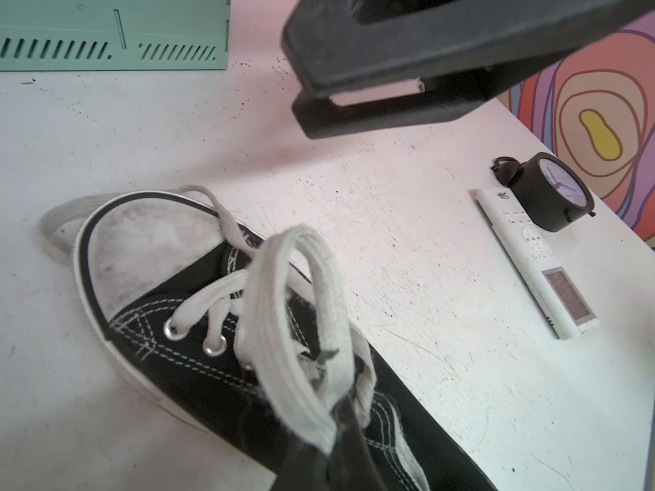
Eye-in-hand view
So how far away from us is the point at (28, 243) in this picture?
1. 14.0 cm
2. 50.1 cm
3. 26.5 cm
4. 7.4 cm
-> 1
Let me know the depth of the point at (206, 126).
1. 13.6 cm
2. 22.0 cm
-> 2
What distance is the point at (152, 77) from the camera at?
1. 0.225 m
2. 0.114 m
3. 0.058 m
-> 1
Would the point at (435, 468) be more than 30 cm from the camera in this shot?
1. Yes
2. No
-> 2
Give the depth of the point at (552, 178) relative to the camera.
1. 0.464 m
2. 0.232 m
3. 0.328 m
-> 3
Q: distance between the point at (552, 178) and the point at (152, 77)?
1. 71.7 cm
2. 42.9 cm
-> 2
